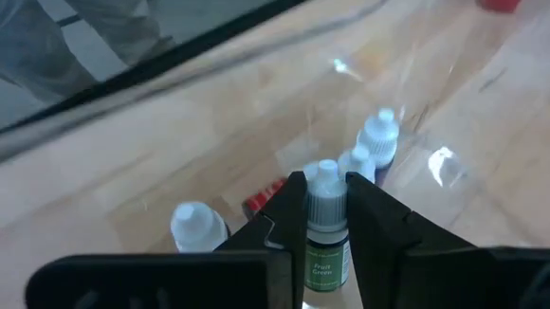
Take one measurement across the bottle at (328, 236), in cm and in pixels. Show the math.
Actual size ~ 4.5 cm
Endpoints: (326, 291), (331, 160)
Apparent size = sqrt((331 - 326)**2 + (291 - 160)**2) = 131 px
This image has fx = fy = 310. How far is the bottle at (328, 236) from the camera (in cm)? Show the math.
Distance = focal length * actual size / apparent size = 310 * 4.5 / 131 = 10.6 cm
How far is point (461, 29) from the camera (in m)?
0.24
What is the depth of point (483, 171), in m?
0.17
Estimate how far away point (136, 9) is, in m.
0.78
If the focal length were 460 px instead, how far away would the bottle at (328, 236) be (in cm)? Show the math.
Distance = focal length * actual size / apparent size = 460 * 4.5 / 131 = 15.8 cm
